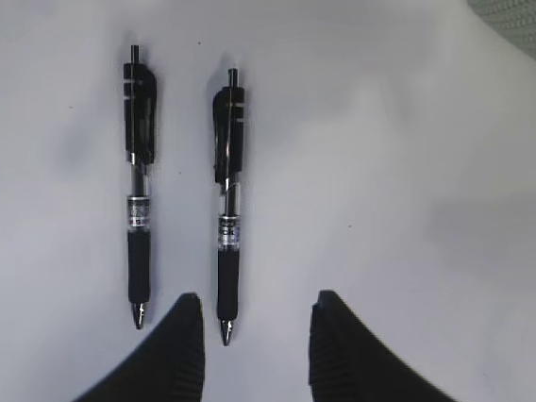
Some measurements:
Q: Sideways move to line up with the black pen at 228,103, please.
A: My estimate is 0.010 meters to the left.
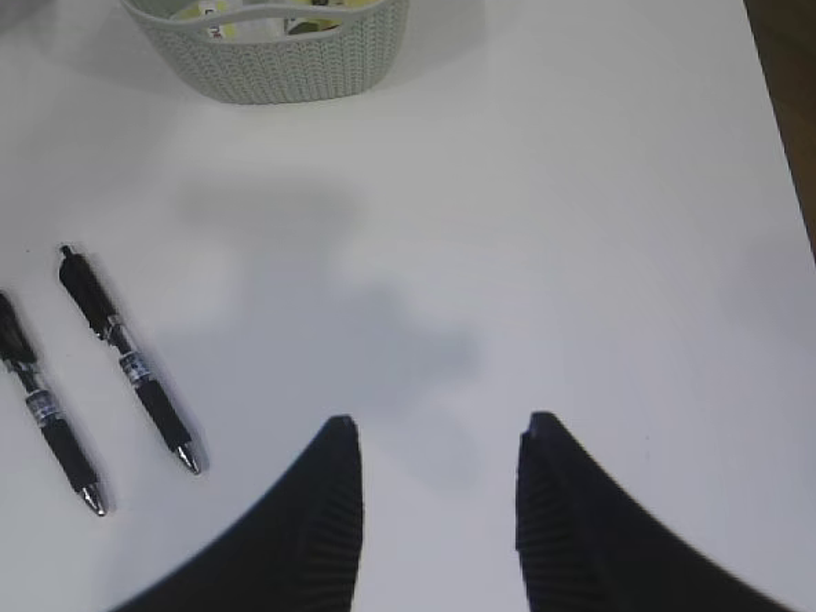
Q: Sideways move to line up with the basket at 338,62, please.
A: My estimate is 0.048 meters to the left.
